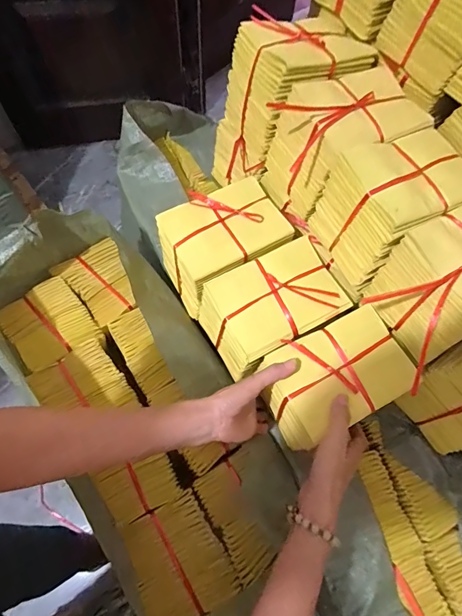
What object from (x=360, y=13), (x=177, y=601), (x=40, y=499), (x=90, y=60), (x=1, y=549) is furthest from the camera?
(x=90, y=60)

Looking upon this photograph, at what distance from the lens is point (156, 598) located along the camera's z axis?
480 mm

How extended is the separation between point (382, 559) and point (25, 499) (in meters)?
1.079

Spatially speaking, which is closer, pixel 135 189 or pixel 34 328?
pixel 34 328

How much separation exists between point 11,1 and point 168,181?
3.846 ft

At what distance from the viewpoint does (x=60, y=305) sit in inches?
24.86

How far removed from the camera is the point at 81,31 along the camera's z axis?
1.463 metres

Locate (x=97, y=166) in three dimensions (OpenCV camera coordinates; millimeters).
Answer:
(-576, -609, 1677)

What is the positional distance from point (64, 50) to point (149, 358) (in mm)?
1510

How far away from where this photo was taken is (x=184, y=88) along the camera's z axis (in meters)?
1.725

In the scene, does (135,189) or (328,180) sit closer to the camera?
(328,180)

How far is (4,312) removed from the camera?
1.997ft

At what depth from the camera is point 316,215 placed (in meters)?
0.539

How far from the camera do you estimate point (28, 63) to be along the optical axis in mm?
1594

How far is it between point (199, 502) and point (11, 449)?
28.7 centimetres

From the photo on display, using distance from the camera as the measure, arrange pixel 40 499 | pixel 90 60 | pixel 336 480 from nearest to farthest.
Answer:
pixel 336 480 < pixel 40 499 < pixel 90 60

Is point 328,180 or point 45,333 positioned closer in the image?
point 328,180

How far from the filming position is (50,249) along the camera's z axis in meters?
0.619

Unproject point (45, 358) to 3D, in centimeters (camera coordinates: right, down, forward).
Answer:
(-28.4, 7.7, 59.7)

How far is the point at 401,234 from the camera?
43.0cm

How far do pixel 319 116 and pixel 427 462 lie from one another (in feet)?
1.628

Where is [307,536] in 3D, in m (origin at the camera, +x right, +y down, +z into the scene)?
(0.073, 0.217, 0.370)

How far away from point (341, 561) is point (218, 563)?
0.159 metres
